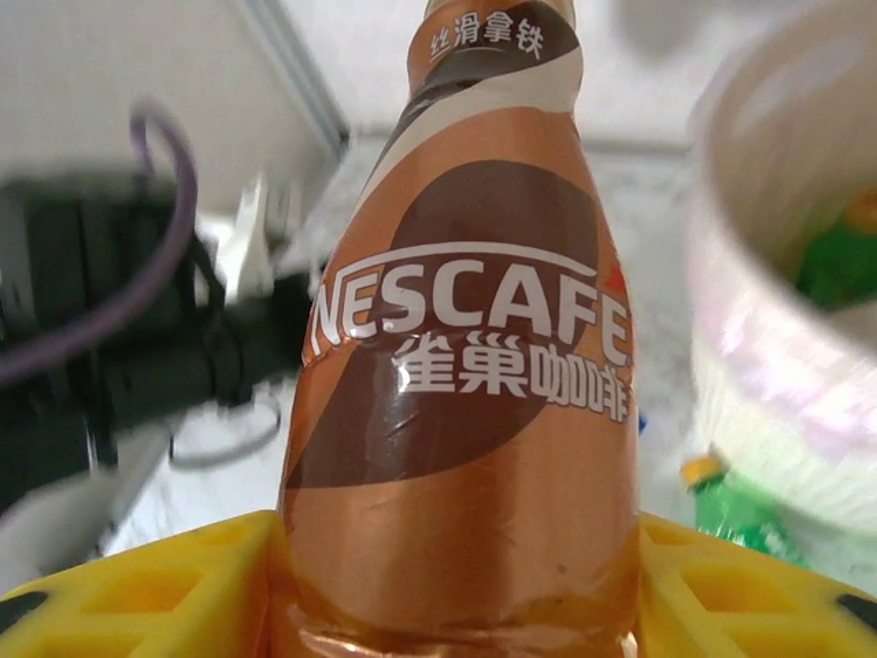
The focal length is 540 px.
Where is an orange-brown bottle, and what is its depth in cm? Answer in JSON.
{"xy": [461, 487], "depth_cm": 6.3}
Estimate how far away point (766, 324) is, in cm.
22.2
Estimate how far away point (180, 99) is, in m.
0.655
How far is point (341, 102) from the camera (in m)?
0.840
